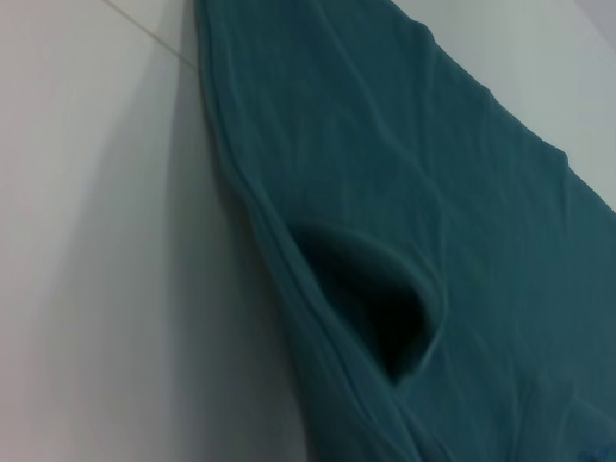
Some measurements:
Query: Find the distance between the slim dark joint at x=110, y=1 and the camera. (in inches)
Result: Depth: 11 in.
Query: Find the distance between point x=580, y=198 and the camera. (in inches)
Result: Depth: 24 in.
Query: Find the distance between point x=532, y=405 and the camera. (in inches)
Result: Depth: 16 in.
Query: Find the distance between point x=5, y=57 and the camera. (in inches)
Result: Depth: 9 in.
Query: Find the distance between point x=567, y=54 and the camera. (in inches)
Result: Depth: 31 in.
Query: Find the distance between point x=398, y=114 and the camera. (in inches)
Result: Depth: 17 in.
